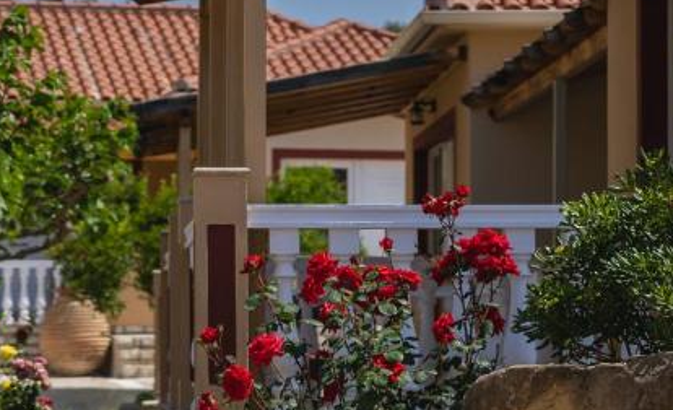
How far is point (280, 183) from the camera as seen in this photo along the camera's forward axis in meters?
19.5

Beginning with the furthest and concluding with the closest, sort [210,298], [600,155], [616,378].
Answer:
[600,155] > [210,298] > [616,378]

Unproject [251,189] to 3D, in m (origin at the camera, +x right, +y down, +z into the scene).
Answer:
(-0.38, -0.07, 7.55)

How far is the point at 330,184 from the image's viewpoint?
65.1 feet

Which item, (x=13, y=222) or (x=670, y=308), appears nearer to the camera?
(x=670, y=308)

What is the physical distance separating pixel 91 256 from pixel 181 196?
9149 mm

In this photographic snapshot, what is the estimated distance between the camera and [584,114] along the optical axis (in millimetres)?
14424

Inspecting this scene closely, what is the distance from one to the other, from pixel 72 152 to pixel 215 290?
4692mm

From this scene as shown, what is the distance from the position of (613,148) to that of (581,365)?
5599mm

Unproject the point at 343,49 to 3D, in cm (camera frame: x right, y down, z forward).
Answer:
(10, -231, 2549)

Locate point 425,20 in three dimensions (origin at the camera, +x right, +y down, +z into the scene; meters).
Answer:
(0.74, -1.56, 14.55)

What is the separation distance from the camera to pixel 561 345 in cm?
665

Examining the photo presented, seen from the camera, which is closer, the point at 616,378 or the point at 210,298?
the point at 616,378

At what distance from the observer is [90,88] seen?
24.2 metres

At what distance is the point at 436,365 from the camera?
22.2 feet

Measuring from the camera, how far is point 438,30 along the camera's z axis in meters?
14.9

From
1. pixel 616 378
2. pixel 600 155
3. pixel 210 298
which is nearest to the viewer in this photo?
pixel 616 378

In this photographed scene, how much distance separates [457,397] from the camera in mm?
6591

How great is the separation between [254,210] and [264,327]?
1.74ft

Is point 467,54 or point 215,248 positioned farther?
point 467,54

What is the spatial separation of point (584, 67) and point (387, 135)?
11.6 meters

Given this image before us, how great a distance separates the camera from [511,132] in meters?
15.4

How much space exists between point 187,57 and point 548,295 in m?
19.9
